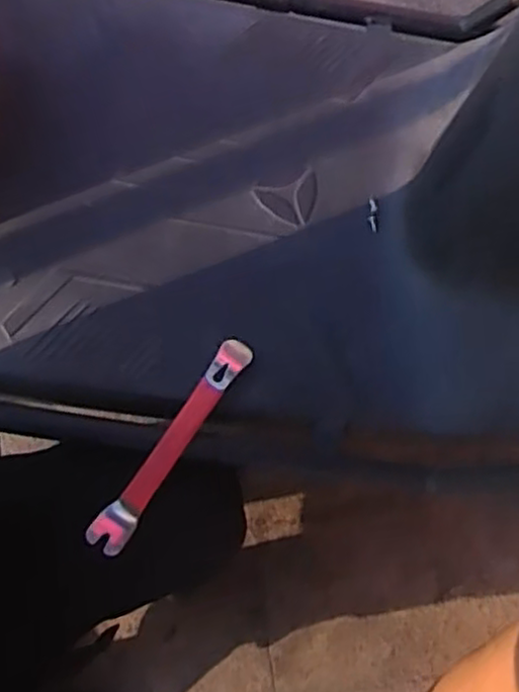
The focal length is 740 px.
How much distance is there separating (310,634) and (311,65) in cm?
61.9

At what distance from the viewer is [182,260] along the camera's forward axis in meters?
0.637

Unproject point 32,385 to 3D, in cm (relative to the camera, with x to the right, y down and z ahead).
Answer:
(-18.3, 3.3, 59.9)

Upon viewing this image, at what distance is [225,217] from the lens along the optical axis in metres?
0.652

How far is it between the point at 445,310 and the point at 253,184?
205mm

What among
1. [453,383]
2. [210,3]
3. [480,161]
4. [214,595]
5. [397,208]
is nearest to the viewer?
[480,161]

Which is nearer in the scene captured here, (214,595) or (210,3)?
(210,3)

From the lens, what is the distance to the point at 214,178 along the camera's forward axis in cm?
66.0

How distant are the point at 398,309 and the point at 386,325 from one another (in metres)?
0.017

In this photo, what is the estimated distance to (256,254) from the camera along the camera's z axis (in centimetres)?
64.4

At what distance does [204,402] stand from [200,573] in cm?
15.5

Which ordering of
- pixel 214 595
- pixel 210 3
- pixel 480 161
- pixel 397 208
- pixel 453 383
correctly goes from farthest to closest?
pixel 214 595 → pixel 210 3 → pixel 397 208 → pixel 453 383 → pixel 480 161

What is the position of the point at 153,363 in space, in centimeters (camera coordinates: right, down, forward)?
(-8.7, 1.5, 60.3)

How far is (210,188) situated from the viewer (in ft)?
2.154

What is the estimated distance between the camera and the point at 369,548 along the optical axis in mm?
859

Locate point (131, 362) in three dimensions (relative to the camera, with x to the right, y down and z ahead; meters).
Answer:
(-0.105, 0.014, 0.603)

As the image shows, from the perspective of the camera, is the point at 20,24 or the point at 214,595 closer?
the point at 20,24

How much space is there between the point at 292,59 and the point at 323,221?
0.573ft

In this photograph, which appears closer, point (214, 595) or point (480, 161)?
point (480, 161)

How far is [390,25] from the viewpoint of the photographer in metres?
0.749

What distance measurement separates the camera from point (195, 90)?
690 mm

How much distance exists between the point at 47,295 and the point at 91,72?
220 mm

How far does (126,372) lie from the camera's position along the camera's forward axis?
0.599 meters
